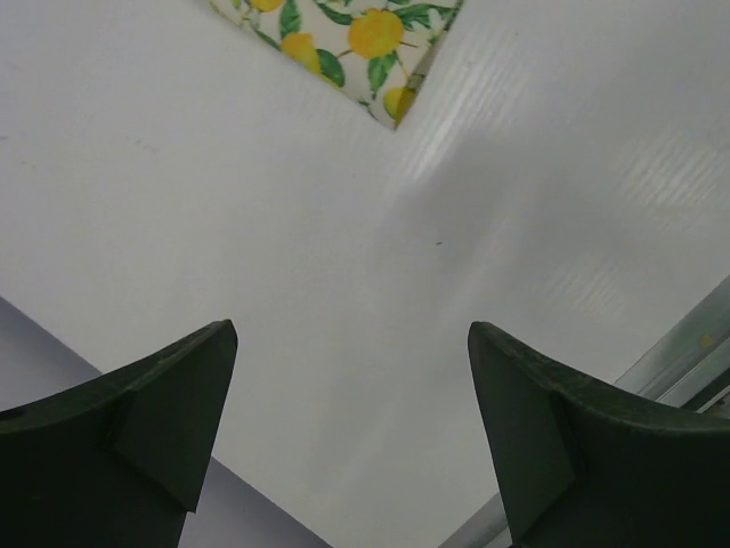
### Compute the norm of the vector from the spot at x=105, y=509 to the spot at x=713, y=410. In metres, please.
0.227 meters

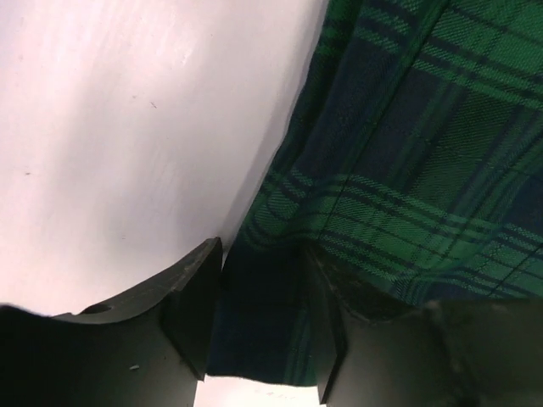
### Compute the norm of the vector from the spot at x=405, y=186 to the spot at x=293, y=144. In metres, please.
0.046 meters

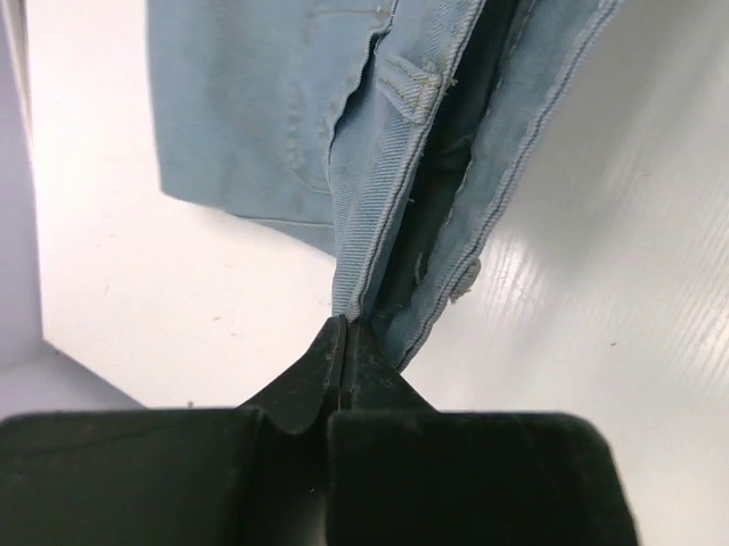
### Compute the norm of the vector from the spot at x=436, y=360 to the spot at x=589, y=193. In metres, please.
0.140 meters

